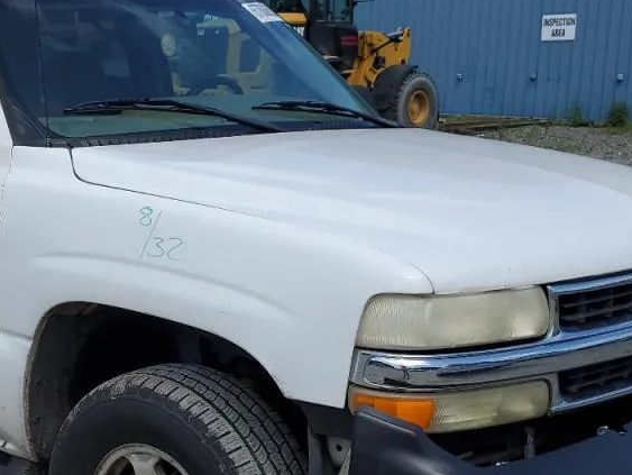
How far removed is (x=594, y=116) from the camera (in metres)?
23.6

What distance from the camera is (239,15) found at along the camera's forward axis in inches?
161

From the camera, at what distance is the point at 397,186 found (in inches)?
109

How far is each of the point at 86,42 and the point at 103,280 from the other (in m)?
0.98

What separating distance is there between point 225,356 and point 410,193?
66cm

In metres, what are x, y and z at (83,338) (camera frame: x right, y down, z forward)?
(-0.65, 0.28, 3.04)

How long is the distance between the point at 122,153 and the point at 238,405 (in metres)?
0.78

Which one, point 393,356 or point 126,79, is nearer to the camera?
point 393,356

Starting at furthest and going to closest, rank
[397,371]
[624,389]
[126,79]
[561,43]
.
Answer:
[561,43]
[126,79]
[624,389]
[397,371]

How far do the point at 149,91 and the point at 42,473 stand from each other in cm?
120

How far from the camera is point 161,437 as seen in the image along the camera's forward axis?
2.60 metres

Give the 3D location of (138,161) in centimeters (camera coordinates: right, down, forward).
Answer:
(-46, -20, 286)

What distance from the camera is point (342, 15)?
2020 cm

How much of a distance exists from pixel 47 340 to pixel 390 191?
102 cm

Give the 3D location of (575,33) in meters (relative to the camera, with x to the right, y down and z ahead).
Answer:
(5.19, -4.11, 23.54)

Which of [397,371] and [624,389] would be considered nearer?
[397,371]

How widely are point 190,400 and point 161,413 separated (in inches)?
3.1

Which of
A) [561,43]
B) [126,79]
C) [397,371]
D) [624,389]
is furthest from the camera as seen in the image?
[561,43]

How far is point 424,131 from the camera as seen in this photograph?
4.02 m

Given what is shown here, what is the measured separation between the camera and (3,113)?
304cm

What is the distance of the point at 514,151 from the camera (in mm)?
3630

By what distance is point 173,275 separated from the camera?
8.51 feet

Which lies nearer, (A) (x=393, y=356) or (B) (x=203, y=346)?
(A) (x=393, y=356)
